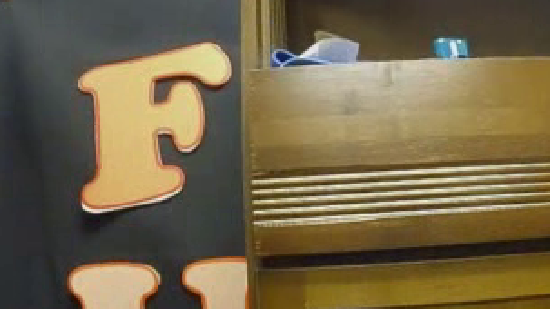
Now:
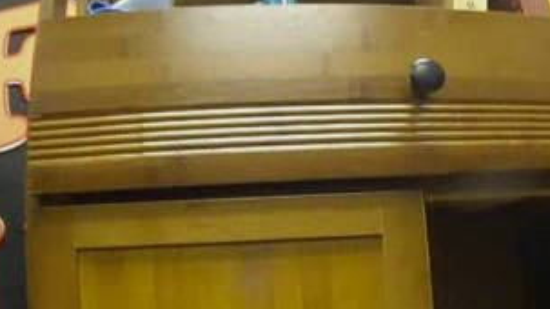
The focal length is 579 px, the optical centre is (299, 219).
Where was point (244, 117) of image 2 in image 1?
[477, 174]
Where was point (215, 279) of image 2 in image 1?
out of view
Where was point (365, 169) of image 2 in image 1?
out of view
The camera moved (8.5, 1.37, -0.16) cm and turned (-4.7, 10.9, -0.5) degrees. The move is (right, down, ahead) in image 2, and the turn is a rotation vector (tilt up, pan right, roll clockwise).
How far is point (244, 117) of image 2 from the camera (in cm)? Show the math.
In image 1: (477, 174)
Lens distortion: too large to triangulate
Depth by eye ~ 39.0 cm
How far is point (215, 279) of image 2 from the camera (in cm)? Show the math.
In image 1: out of view, so can't triangulate
Depth by eye ~ 38.3 cm
